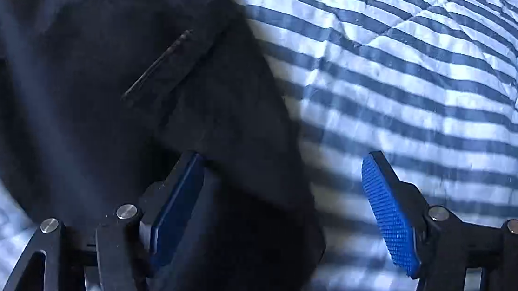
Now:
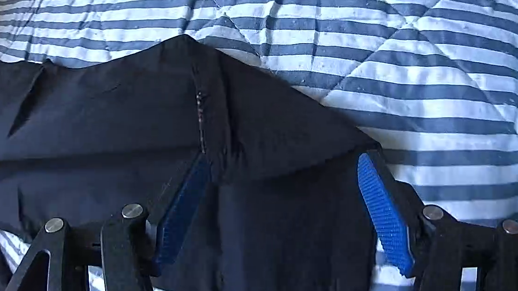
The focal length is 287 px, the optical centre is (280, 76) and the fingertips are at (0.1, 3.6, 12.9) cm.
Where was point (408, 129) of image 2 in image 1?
[438, 84]
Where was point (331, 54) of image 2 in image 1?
[380, 7]
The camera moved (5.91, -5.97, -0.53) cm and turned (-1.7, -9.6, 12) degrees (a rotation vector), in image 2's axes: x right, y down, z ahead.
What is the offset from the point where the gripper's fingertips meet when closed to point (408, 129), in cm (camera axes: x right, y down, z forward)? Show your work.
Same point in image 1: (438, 84)
Lens distortion: too large to triangulate
Depth ≈ 16.3 cm
Right of the camera ≈ 7.9 cm
Down from the camera ≈ 3.2 cm
From the fingertips = (right, down, depth) - fingertips = (7.9, 3.2, 16.3) - (0.1, 3.6, 12.9) = (7.8, -0.4, 3.4) cm
Would the fingertips close on that exact spot? no
